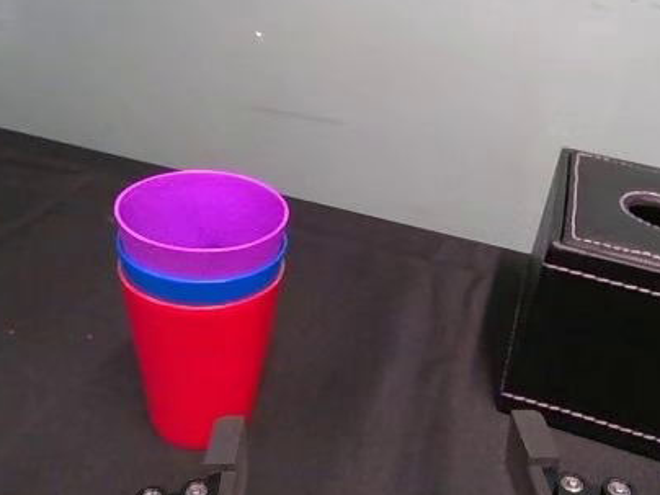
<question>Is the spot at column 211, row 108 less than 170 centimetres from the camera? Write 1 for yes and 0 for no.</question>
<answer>1</answer>
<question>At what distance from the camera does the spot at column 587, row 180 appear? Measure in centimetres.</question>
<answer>32.4 centimetres</answer>
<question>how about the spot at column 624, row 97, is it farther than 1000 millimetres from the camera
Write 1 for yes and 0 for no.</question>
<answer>0</answer>
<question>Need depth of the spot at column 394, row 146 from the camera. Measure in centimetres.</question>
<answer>75.4 centimetres</answer>
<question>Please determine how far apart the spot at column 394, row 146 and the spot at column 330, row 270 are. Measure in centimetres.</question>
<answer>37.9 centimetres</answer>
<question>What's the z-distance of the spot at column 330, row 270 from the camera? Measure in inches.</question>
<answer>16.0 inches</answer>
